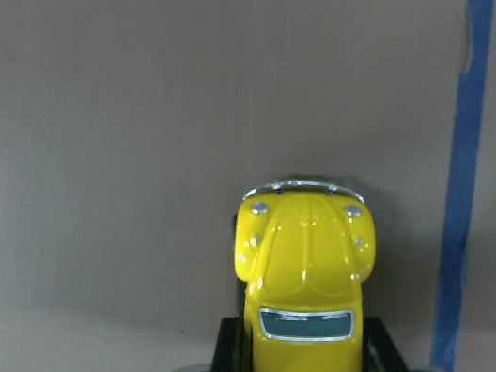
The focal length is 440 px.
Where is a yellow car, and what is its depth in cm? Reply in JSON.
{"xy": [304, 237], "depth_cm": 13.6}
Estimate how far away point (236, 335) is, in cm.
13.3
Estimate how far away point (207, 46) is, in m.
0.155
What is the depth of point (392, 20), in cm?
15.6
